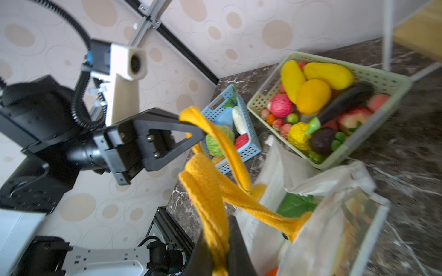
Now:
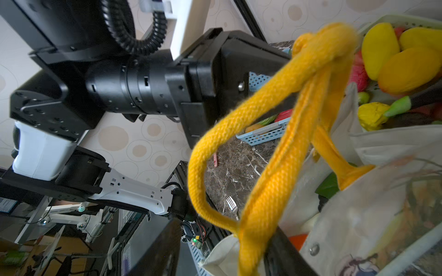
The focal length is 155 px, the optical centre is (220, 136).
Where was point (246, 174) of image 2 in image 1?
hidden
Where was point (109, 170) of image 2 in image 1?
[70, 248]
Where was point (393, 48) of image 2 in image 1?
[301, 79]
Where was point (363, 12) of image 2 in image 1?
[279, 49]
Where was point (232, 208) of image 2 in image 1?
hidden
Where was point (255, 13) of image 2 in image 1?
[200, 57]
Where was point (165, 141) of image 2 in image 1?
[138, 192]
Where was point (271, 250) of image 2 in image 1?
on the gripper
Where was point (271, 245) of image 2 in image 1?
on the gripper
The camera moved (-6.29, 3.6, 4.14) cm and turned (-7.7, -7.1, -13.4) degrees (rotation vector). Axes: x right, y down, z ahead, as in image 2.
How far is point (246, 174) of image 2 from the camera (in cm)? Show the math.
Match in image 1: hidden, so can't triangulate
Depth by eye ≈ 51.3 cm
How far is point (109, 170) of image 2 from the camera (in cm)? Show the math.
Match in image 1: (70, 248)
Lens distortion: small, but non-square pixels can throw off triangulation
Depth by eye ≈ 36.5 cm
